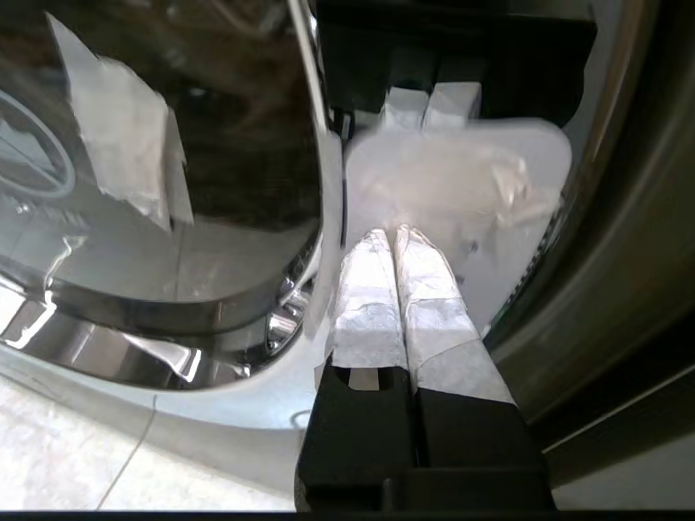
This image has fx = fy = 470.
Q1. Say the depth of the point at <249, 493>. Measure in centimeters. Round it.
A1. 65 cm

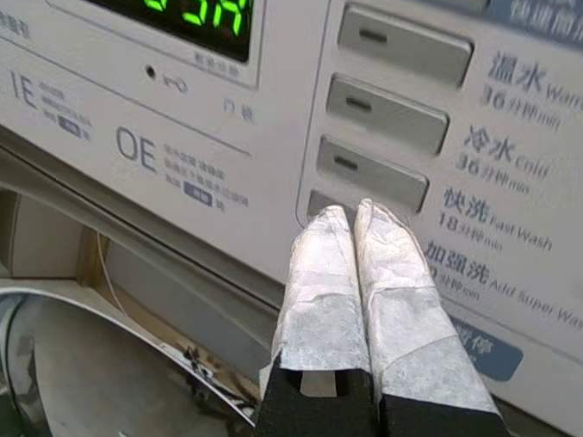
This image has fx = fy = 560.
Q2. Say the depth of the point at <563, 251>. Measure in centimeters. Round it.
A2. 12 cm

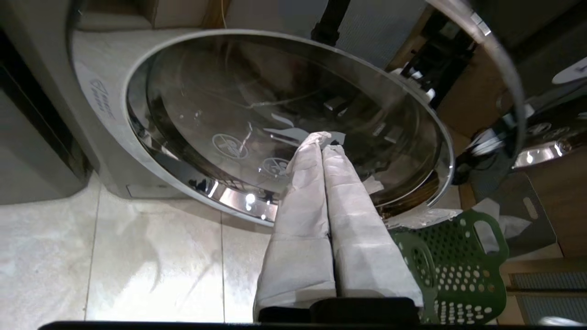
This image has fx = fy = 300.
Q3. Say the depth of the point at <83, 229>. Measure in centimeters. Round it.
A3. 85 cm

